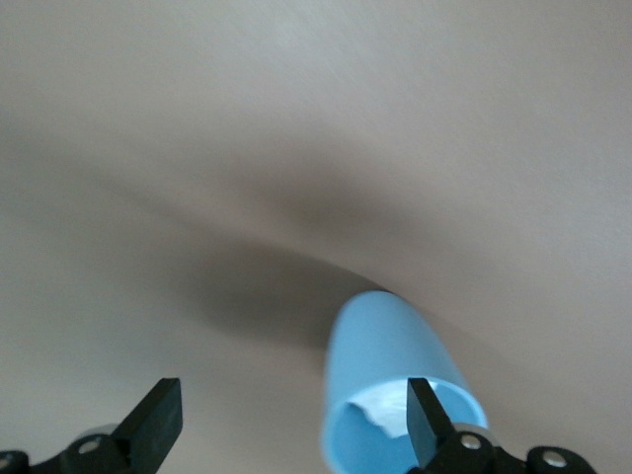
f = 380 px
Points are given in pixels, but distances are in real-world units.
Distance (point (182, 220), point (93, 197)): 2.4 inches
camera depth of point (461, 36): 8.6 inches
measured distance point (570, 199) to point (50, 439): 18.0 inches
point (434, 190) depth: 9.8 inches
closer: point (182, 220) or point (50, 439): point (182, 220)
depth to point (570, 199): 9.8 inches
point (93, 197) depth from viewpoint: 10.0 inches
